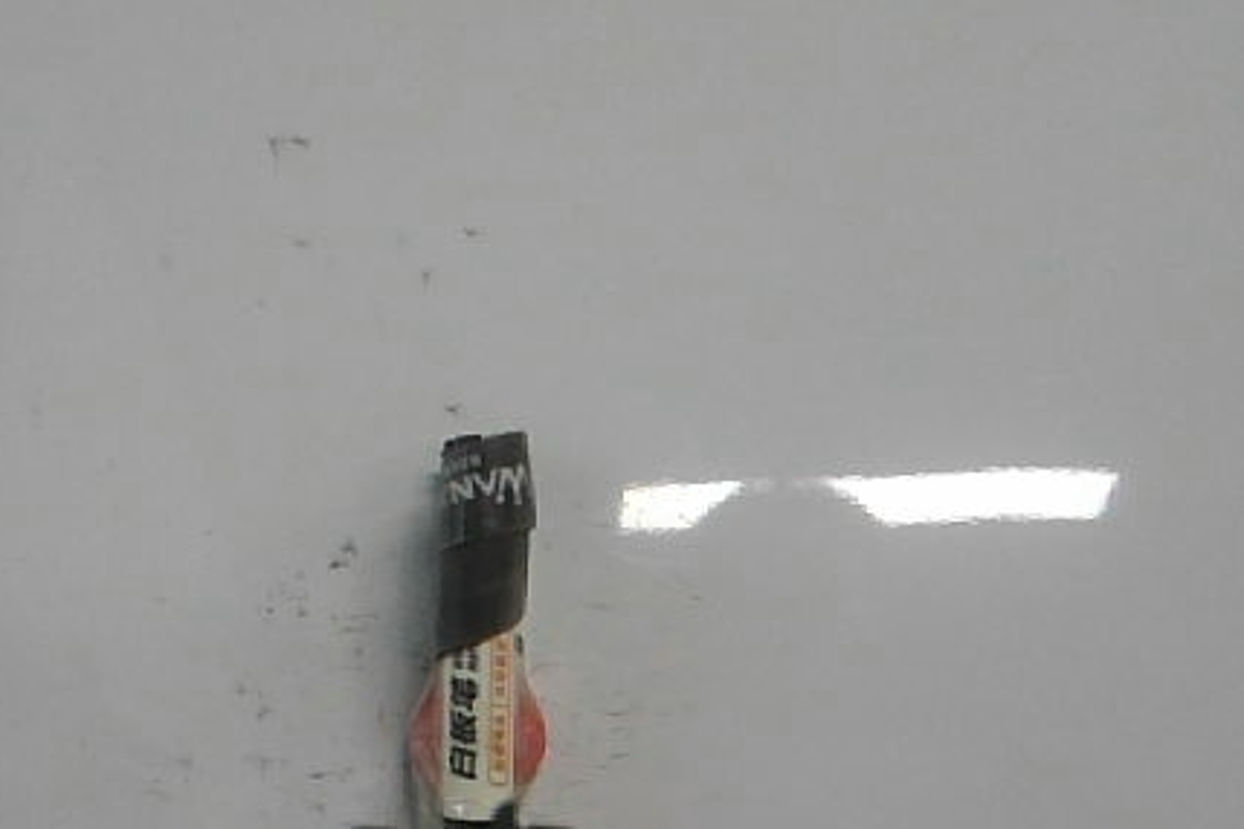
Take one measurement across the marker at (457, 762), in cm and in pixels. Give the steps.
Actual size: about 2.8 cm
Edge pixels: (413, 762), (540, 762)
Size in pixels = 540 - 413 = 127 px
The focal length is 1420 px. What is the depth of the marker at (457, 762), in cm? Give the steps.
Distance from the camera = focal length * actual size / size in pixels = 1420 * 2.8 / 127 = 31.3 cm
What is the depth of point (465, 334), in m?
0.322
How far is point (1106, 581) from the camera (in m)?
0.317
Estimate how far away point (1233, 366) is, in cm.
31.4
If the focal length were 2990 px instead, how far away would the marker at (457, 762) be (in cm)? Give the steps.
Distance from the camera = focal length * actual size / size in pixels = 2990 * 2.8 / 127 = 65.9 cm
